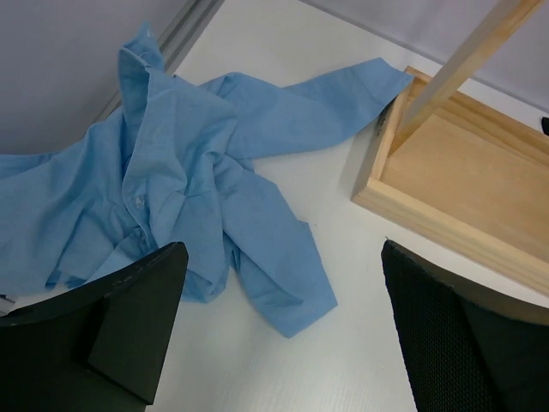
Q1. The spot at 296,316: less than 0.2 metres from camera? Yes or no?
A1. no

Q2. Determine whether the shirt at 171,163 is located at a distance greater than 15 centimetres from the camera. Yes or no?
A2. yes

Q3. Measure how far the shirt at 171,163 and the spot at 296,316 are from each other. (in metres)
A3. 0.205 metres

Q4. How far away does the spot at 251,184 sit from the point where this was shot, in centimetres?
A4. 40.6 centimetres

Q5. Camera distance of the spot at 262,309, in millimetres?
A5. 365 millimetres

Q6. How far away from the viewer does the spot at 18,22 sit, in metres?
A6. 0.298 metres

